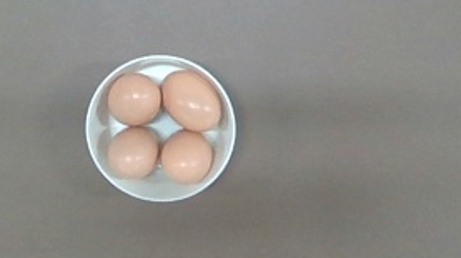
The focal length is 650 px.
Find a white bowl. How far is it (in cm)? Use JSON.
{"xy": [157, 185], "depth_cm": 52.2}
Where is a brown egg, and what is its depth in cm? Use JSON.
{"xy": [190, 97], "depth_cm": 51.1}
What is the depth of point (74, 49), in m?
0.55
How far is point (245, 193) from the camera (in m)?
0.57
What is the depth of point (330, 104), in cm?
55.5
